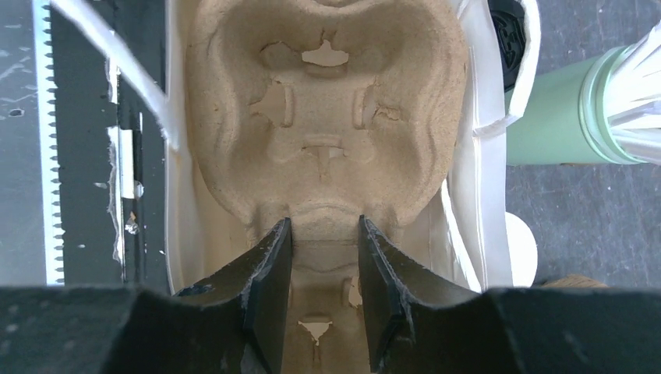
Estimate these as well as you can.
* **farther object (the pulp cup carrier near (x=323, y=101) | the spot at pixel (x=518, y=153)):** spot at pixel (x=518, y=153)
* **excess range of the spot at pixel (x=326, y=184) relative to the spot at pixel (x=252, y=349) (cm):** 8.8
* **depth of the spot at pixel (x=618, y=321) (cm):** 3.2
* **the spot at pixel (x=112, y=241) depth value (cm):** 33.8
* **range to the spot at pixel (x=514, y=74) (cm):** 30.6
